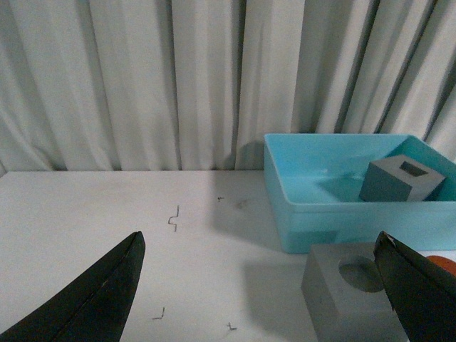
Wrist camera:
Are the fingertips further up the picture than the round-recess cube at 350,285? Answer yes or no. Yes.
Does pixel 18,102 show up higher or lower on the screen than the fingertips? In the image, pixel 18,102 appears higher than the fingertips.
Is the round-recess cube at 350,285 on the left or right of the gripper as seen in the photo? Right for the round-recess cube at 350,285.
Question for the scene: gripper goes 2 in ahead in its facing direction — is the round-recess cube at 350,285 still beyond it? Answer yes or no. Yes
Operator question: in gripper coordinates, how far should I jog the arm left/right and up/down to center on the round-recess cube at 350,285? Move the gripper 4.6 in to the right and 6.9 in down.
